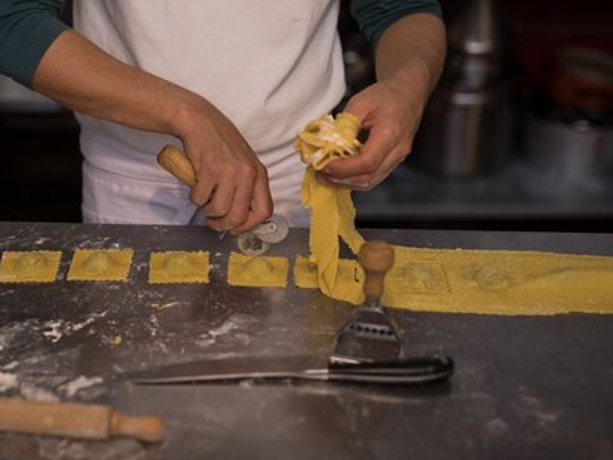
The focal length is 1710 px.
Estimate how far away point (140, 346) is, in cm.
171.4
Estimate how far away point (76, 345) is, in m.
1.717
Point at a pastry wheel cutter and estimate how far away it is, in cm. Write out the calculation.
Location: (244, 241)
Edge pixels: (159, 152), (278, 242)
Apparent size = sqrt((278 - 159)^2 + (242 - 152)^2) = 149 px
Actual size ≈ 16.5 cm
Distance from the camera = focal length * actual size / apparent size = 1710 * 16.5 / 149 = 189.4 cm
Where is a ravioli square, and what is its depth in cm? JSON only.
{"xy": [28, 266], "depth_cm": 184.2}
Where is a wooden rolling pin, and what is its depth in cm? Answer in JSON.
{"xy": [28, 417], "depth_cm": 157.7}
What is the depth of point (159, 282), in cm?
182.3
